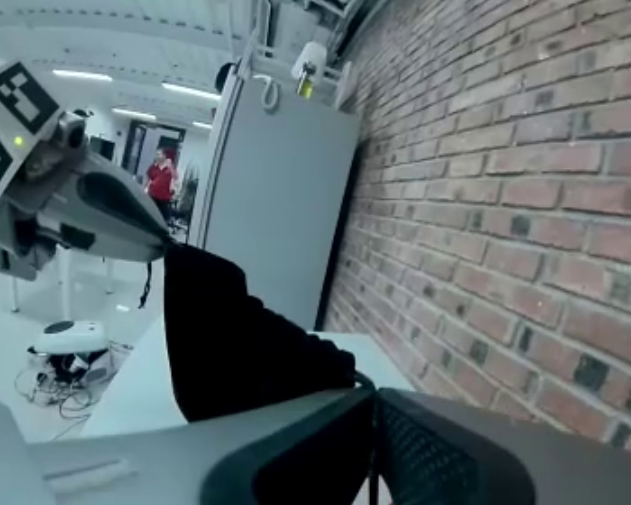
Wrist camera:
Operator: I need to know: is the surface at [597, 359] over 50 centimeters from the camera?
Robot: No.
